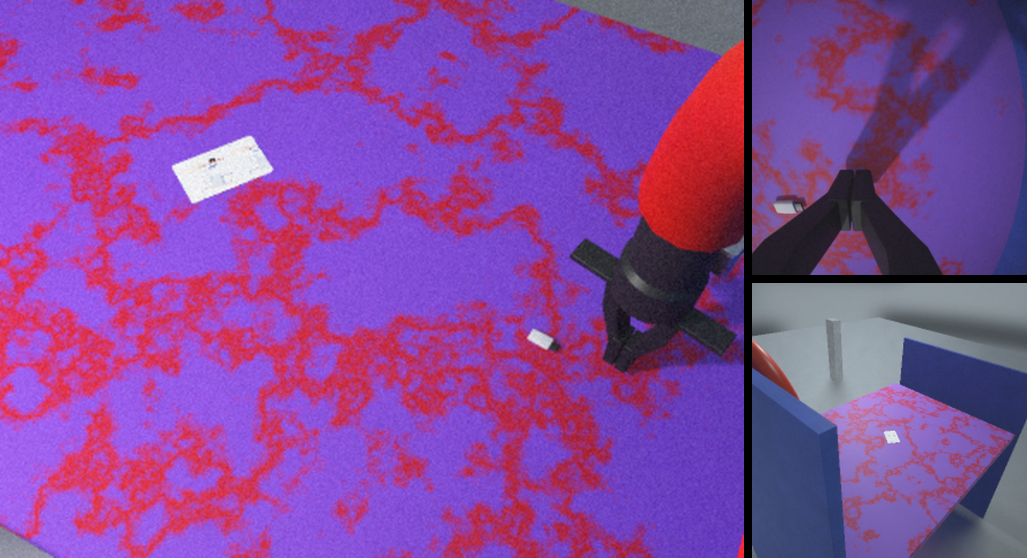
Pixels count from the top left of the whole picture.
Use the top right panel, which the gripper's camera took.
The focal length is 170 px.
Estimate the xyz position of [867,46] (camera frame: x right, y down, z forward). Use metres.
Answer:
(-0.013, -0.059, 0.097)

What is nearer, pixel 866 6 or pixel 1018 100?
pixel 866 6

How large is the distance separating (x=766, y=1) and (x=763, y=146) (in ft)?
0.396

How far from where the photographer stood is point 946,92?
0.360 feet

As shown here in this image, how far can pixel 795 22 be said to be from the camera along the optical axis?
8.5 cm

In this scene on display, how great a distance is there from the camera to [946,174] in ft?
0.405

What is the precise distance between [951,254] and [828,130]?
0.184 metres

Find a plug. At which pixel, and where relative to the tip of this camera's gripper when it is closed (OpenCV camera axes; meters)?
[788,206], offset (-0.056, 0.025, -0.001)

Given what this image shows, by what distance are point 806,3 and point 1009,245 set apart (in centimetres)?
34.0

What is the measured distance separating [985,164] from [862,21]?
14.4 centimetres

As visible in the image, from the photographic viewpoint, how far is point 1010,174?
13.5 centimetres

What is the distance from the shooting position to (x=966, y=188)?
130mm

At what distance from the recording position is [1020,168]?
13.6 cm

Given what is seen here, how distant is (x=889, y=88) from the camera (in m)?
0.105

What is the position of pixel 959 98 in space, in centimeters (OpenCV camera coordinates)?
(5.1, -2.8, 11.2)

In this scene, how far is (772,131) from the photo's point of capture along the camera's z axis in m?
0.100
